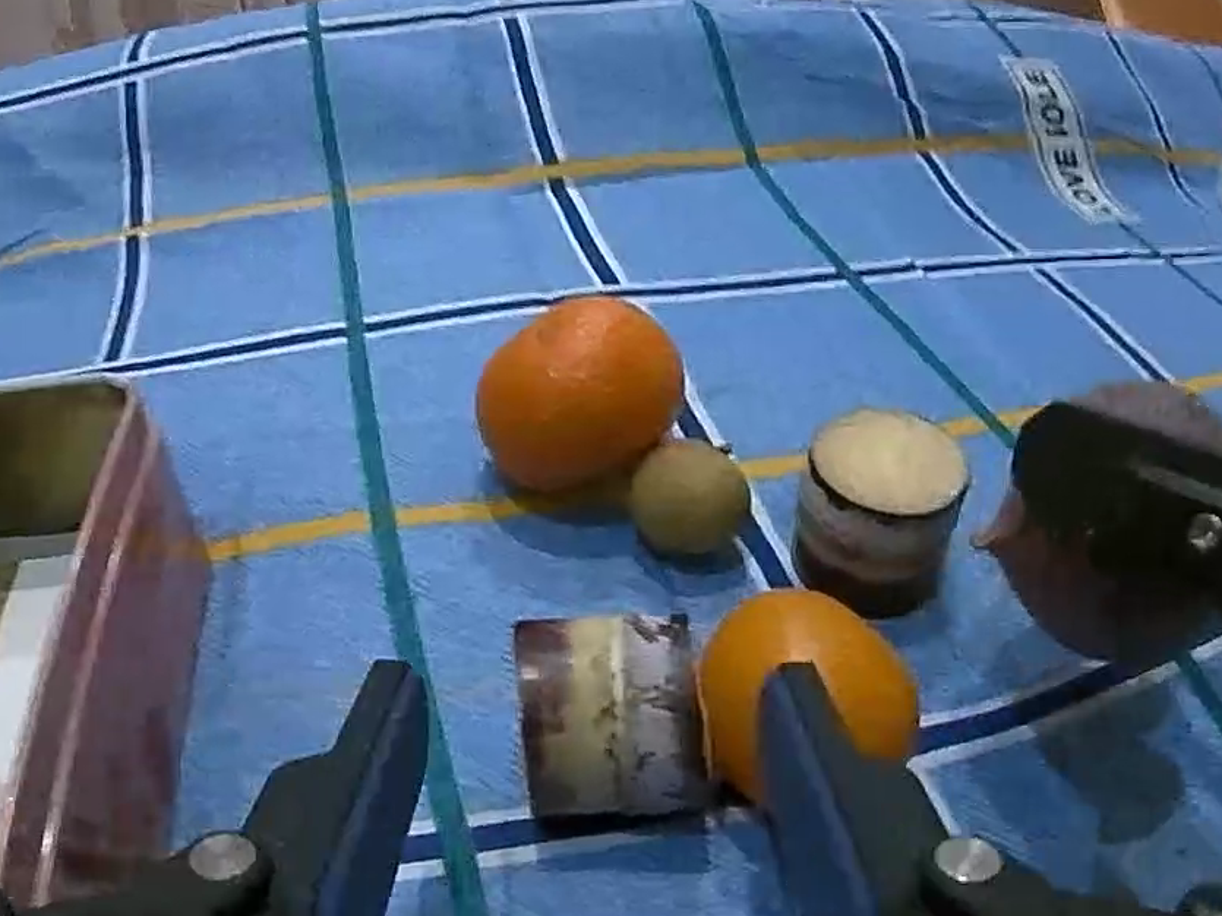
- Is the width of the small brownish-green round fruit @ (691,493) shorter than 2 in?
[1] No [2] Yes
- [2] Yes
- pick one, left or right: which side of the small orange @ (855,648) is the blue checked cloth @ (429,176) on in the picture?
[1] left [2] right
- [1] left
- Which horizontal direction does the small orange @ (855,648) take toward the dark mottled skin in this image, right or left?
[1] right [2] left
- [2] left
